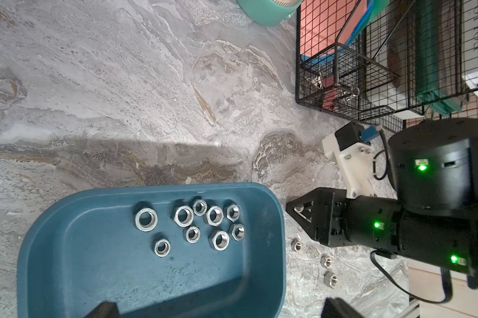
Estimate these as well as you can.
The dark teal storage box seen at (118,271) lies at roughly 9.0 inches from the camera.
The dark teal storage box lies to the gripper's left.
